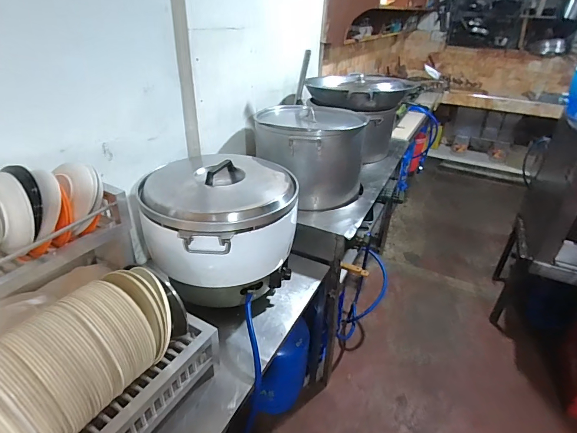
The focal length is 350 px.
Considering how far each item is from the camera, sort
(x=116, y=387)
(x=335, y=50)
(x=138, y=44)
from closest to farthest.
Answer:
(x=116, y=387), (x=138, y=44), (x=335, y=50)

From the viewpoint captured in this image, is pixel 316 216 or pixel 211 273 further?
pixel 316 216

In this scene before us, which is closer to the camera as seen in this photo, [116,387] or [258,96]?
[116,387]

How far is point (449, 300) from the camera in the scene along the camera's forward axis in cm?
226.9

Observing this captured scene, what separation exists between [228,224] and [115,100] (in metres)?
0.517

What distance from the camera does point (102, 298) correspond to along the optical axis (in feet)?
2.363

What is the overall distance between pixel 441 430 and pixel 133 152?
67.02 inches

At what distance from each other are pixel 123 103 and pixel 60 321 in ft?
2.310

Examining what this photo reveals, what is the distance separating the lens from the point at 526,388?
175.5 cm

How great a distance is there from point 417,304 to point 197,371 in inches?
69.19

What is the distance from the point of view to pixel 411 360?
1917 mm

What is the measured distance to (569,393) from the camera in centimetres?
174.5

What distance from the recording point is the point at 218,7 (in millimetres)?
1638

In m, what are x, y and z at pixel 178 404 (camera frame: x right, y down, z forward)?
(-0.269, 0.459, 0.864)

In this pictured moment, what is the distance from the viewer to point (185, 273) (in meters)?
1.026

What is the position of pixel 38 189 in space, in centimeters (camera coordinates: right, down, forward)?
(-52.8, -5.7, 74.2)

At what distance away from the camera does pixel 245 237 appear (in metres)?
1.050

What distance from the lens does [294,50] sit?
2044 mm

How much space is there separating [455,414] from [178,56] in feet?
6.164

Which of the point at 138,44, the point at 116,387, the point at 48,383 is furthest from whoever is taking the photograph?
the point at 138,44

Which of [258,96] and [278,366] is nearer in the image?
[278,366]

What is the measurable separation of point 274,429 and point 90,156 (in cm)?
132.0

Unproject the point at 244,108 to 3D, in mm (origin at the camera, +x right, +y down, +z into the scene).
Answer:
(-208, -505, 1658)
